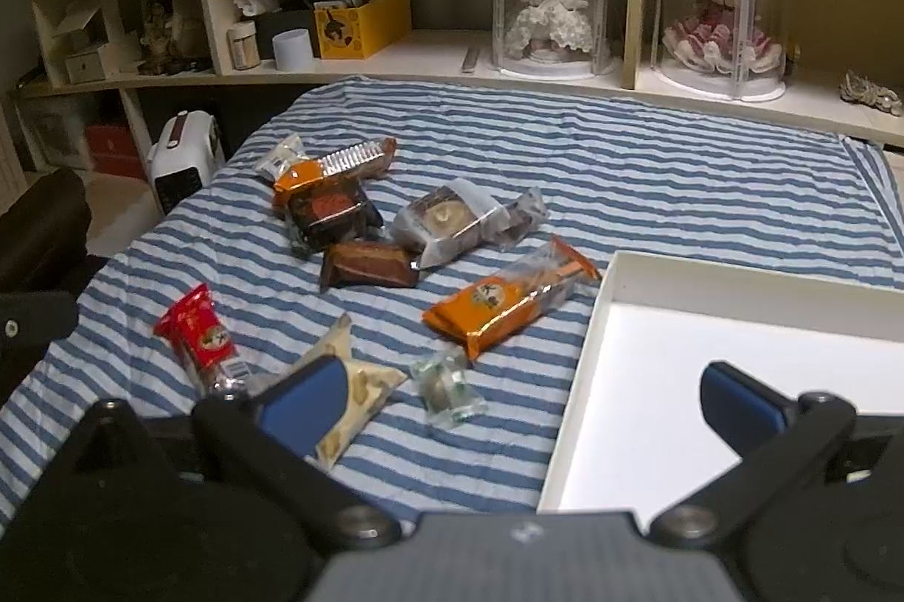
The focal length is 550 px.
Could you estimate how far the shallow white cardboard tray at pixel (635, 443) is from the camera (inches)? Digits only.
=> 13.3
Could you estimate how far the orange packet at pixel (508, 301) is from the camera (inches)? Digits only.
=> 16.0
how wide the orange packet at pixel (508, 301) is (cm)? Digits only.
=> 4.5
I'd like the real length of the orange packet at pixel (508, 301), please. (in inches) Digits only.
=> 5.0
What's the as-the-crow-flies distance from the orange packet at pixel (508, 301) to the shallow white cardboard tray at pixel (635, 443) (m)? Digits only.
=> 0.141
